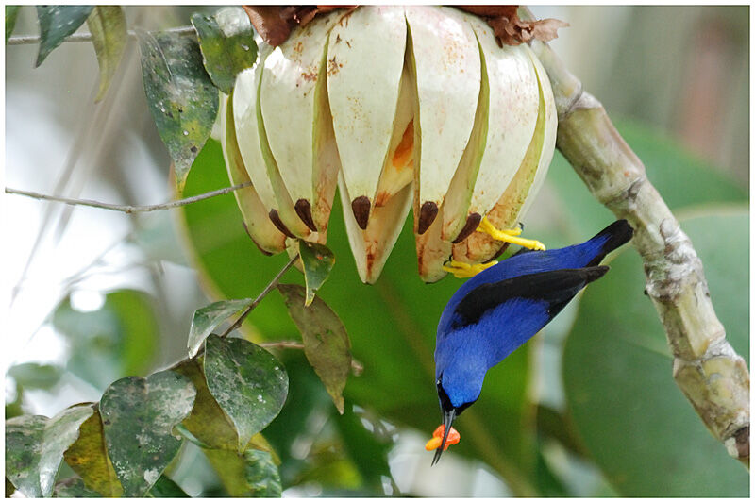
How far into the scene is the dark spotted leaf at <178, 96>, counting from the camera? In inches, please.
15.2 inches

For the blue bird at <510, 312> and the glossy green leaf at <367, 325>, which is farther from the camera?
the glossy green leaf

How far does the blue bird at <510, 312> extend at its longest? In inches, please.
4.0 inches

